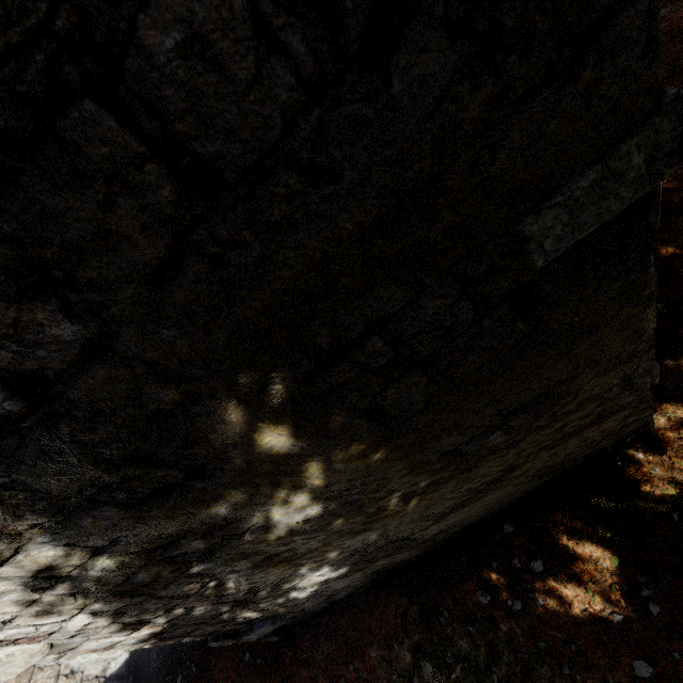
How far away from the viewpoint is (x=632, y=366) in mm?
2654

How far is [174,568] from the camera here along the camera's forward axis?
2.68 meters

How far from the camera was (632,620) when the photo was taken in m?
3.43

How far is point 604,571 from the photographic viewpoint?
3695mm

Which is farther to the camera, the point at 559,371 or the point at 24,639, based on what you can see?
the point at 24,639

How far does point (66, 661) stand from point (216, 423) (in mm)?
9683

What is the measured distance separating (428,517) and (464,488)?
0.59m

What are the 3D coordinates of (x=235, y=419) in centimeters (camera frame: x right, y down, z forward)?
(-52, 39, 169)

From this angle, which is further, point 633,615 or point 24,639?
point 633,615

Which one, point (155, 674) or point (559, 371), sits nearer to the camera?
point (559, 371)

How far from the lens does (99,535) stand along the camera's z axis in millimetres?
2045

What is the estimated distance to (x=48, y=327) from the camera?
1119mm

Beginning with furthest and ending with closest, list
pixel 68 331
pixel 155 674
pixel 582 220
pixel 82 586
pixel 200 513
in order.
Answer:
pixel 155 674, pixel 82 586, pixel 200 513, pixel 582 220, pixel 68 331

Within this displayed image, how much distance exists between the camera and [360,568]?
14.0 ft

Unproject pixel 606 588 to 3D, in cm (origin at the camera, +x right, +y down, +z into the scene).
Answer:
(282, 263, 363)

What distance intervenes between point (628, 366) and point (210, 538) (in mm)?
3394

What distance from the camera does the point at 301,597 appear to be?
175 inches

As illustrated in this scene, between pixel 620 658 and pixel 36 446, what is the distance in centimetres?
523

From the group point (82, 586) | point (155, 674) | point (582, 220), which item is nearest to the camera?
point (582, 220)

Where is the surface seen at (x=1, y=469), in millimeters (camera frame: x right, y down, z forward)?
(-1463, 549, 1470)

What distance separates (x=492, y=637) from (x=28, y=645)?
4.67m

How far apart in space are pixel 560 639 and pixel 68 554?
4.75m

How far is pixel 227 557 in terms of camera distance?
2.82 metres
